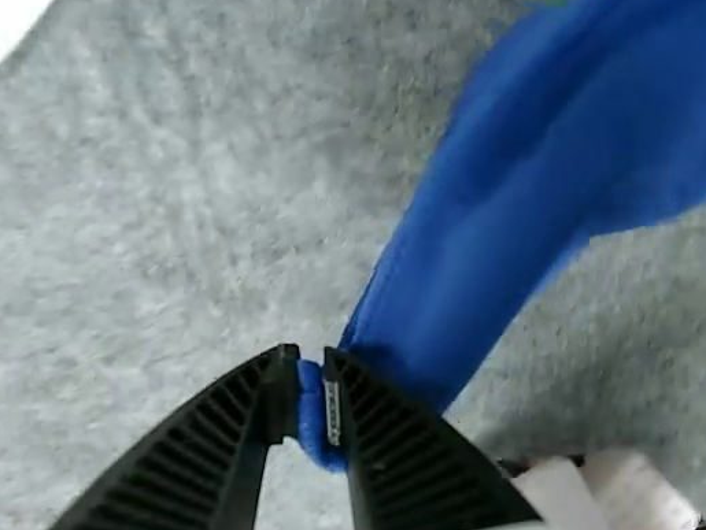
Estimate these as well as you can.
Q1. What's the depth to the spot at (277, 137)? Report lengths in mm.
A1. The spot at (277, 137) sits about 150 millimetres away.

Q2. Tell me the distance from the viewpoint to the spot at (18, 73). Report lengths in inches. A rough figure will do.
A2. Somewhere near 5 inches.

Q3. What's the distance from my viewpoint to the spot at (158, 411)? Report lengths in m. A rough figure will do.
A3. Somewhere near 0.19 metres.

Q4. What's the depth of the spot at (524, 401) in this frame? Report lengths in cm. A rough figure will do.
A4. 21 centimetres or so.

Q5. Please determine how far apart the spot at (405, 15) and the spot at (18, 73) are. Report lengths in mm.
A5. Best guess: 86 millimetres.

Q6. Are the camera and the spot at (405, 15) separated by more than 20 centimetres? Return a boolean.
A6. False

